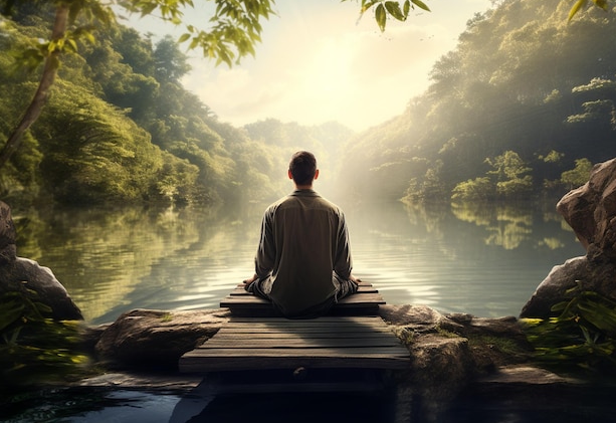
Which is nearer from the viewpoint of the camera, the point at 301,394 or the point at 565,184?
the point at 301,394

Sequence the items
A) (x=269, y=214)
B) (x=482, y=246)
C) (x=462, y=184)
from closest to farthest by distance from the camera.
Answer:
(x=269, y=214), (x=482, y=246), (x=462, y=184)

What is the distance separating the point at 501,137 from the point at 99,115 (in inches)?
1584

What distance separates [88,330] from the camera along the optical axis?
16.9 feet

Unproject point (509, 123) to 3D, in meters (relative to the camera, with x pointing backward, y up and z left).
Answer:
(-48.91, 9.25, -21.12)

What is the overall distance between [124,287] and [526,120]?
47201 mm

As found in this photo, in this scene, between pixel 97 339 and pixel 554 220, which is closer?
pixel 97 339

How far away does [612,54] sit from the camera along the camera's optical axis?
42668 millimetres

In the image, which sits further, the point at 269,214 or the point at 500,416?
the point at 269,214

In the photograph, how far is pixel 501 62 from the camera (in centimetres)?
5102

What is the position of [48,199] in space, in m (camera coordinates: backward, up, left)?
(-28.57, 0.74, 15.88)

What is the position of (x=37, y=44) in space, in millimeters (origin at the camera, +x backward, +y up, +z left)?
(-4035, 1445, 2341)

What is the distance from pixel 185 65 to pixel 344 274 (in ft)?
231

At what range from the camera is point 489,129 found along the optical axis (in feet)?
169

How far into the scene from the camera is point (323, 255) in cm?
413

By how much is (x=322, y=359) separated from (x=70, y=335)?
3179mm

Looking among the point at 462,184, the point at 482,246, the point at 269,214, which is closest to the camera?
the point at 269,214

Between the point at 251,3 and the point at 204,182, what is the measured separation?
59331 mm

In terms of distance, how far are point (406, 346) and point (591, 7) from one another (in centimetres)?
4729

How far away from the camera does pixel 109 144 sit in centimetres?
2653

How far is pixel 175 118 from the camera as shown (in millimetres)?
61280

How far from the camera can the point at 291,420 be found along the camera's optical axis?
3.49 m

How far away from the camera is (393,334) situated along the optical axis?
373 cm
